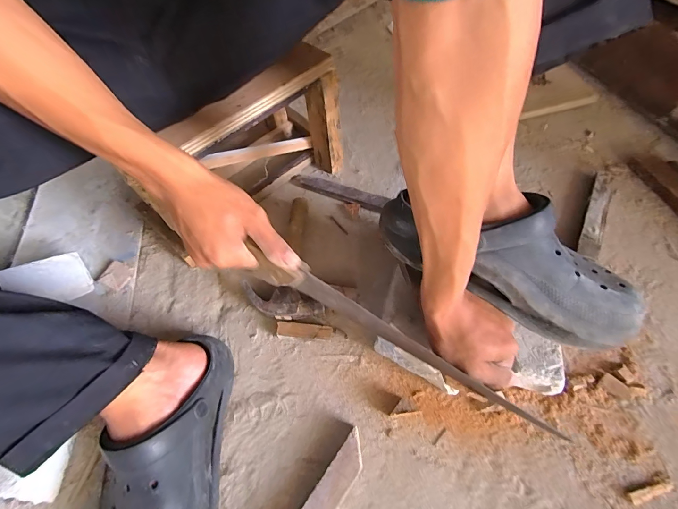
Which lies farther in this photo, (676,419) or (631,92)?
(631,92)

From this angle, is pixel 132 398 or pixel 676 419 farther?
pixel 676 419

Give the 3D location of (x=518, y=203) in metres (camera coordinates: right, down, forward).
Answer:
(0.175, -0.049, 0.332)

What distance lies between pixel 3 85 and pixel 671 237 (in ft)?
2.695

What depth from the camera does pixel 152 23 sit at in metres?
0.314

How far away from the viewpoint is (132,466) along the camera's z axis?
13.32 inches

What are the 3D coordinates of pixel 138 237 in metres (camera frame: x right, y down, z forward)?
(-0.364, -0.031, 0.625)

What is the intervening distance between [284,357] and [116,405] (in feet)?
0.661

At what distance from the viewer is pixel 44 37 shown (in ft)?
0.863

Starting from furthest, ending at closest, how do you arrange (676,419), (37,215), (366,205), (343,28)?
(343,28)
(37,215)
(366,205)
(676,419)

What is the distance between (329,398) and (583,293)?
0.316 m

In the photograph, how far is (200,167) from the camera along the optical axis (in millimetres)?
308

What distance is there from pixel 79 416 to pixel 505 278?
439 mm

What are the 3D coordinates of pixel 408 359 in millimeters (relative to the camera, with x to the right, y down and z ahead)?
(87, 131, 424)

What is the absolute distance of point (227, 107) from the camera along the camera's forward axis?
1.443 ft

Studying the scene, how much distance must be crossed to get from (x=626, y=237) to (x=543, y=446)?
0.358 m

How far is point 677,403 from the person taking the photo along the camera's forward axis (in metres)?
0.411

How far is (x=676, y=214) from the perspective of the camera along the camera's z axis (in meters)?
0.555

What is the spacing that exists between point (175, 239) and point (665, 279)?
0.751 meters

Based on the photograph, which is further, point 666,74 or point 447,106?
point 666,74

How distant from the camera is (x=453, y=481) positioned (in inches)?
15.36

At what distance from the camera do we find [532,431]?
0.410m

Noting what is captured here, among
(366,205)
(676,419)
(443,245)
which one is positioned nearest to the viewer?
(443,245)
